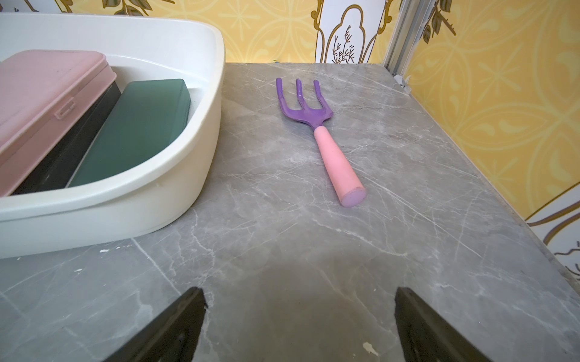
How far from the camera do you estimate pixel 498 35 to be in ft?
0.914

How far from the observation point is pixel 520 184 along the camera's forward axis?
0.264 metres

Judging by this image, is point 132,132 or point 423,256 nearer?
point 423,256

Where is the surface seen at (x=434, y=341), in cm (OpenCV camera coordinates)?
(4.7, 5.0, 6.9)

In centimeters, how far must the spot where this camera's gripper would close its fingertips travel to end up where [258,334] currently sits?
6.8

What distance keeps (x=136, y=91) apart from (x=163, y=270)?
0.703ft

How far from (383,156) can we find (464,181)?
0.094 metres

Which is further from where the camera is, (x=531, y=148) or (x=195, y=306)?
(x=531, y=148)

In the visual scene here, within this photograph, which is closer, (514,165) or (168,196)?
(168,196)

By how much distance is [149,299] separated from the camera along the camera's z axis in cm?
14.6

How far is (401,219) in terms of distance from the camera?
202 millimetres

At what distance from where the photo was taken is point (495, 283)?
0.560ft

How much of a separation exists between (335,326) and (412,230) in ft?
0.365

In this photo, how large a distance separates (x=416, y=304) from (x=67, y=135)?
0.310m

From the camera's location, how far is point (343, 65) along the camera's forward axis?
416mm

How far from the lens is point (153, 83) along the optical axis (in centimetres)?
26.7

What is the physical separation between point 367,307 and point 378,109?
269mm

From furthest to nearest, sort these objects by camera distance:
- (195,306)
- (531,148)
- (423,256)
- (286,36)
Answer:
(286,36) → (531,148) → (423,256) → (195,306)

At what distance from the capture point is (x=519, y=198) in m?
0.266

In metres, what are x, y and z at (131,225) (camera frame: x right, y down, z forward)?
(-0.115, 0.029, 0.144)

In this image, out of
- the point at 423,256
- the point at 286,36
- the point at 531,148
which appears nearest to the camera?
the point at 423,256

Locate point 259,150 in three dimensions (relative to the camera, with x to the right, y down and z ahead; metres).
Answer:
(-0.042, -0.035, 0.246)

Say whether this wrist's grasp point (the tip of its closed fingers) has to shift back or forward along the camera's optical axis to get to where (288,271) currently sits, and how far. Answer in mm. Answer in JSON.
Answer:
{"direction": "forward", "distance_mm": 70}

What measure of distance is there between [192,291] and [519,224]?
29.9 cm

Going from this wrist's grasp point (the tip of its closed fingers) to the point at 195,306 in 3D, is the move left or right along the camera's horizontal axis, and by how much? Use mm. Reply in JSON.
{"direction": "left", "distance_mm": 45}

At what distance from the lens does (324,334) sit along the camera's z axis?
5.58 inches

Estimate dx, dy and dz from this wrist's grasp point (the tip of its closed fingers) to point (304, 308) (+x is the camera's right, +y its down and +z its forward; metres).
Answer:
(0.007, 0.036, 0.055)
